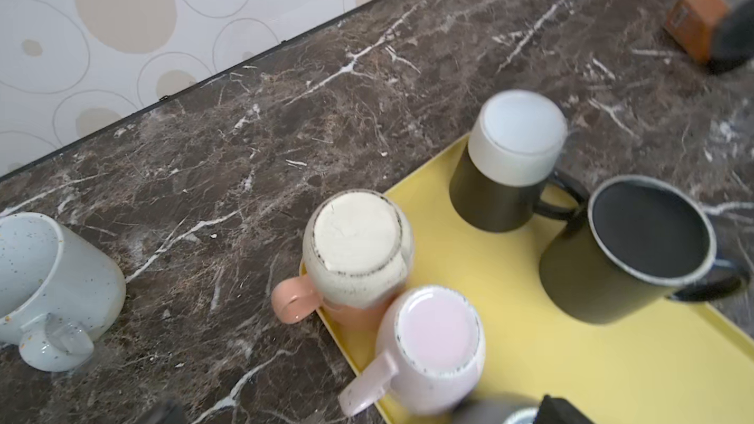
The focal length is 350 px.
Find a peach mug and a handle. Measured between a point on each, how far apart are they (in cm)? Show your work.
Peach mug: pixel (359, 234), depth ~ 26.1 cm
Handle: pixel (56, 344), depth ~ 25.5 cm
Offset across the image ~ 23.0 cm
Depth offset = 26.1 - 25.5 = 0.6 cm
Straight-line distance = sqrt(offset across the image**2 + depth offset**2) = sqrt(23.0**2 + 0.6**2) = 23.0 cm
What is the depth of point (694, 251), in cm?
23.6
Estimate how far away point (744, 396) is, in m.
0.276
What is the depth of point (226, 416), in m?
0.295
